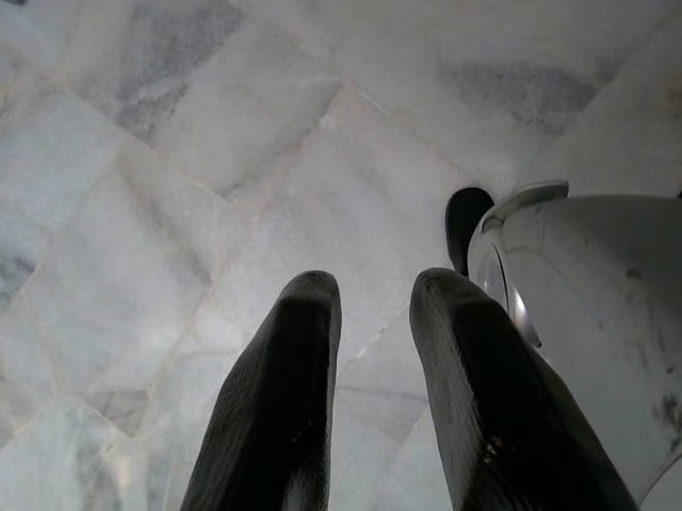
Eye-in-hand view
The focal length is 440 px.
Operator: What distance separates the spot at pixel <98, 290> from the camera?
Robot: about 0.735 m
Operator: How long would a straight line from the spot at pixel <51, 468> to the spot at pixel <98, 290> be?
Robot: about 0.369 m
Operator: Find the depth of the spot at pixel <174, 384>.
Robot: about 0.726 m
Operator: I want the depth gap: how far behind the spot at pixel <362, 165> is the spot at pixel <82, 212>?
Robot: about 0.098 m
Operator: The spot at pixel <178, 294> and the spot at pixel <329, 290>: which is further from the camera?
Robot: the spot at pixel <178, 294>
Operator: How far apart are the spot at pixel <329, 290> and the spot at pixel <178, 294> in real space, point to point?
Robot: about 0.673 m
